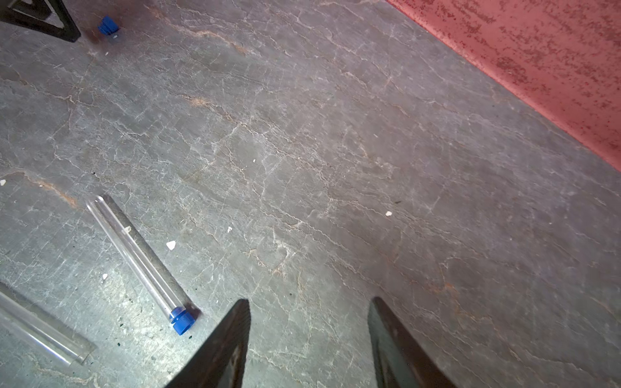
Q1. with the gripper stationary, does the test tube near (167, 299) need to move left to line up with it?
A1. nope

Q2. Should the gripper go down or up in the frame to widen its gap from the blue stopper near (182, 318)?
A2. up

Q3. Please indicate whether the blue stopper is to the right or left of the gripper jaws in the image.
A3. left

